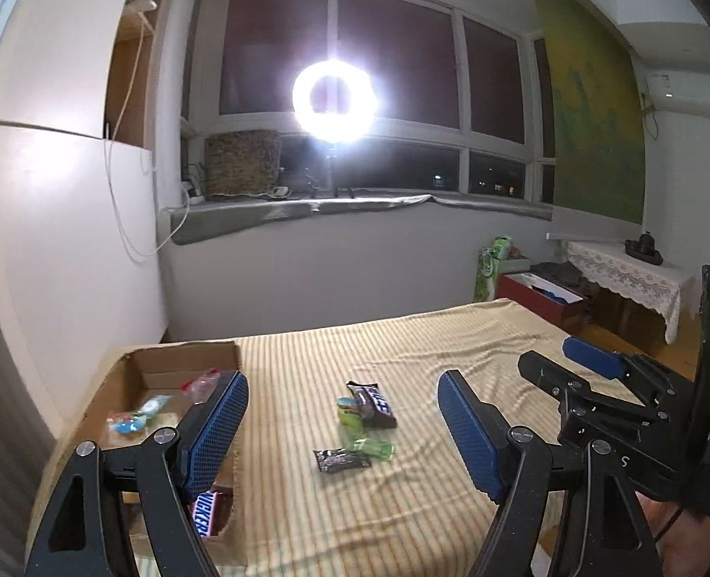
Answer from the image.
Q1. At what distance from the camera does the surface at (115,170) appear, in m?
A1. 0.437 metres

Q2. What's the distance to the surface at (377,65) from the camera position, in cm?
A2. 139.5 centimetres

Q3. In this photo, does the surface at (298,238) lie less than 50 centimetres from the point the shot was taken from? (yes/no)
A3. no

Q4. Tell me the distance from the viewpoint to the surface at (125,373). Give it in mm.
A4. 283 millimetres

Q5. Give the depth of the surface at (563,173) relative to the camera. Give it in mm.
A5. 1010 millimetres

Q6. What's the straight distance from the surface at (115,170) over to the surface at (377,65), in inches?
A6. 61.0 inches

